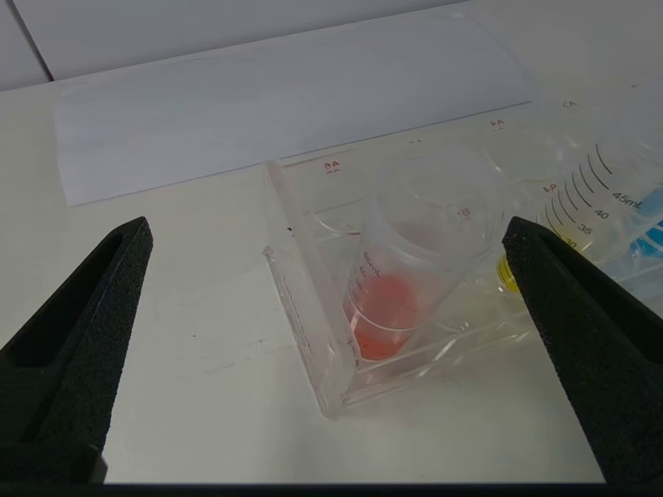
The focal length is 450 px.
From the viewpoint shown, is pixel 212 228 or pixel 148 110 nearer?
pixel 212 228

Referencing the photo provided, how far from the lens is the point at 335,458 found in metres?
0.18

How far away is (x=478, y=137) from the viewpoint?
285mm

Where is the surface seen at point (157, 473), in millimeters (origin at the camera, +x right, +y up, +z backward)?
(-70, -91, -174)

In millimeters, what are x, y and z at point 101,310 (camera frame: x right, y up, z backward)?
(-45, -12, -84)

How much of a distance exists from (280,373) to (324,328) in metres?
0.03

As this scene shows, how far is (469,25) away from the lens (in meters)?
0.34

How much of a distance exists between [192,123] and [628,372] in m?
0.25

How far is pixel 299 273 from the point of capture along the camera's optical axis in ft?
0.71

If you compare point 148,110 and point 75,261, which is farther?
point 148,110

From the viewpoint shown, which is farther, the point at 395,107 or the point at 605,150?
the point at 395,107

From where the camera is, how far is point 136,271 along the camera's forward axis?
4.16 inches

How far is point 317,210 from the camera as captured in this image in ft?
0.81

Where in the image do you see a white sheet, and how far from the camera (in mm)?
(268, 117), 276 mm

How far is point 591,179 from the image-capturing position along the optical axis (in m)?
0.14

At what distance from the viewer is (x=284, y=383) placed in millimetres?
198

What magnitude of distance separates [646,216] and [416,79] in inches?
7.87

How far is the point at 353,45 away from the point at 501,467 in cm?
27.4
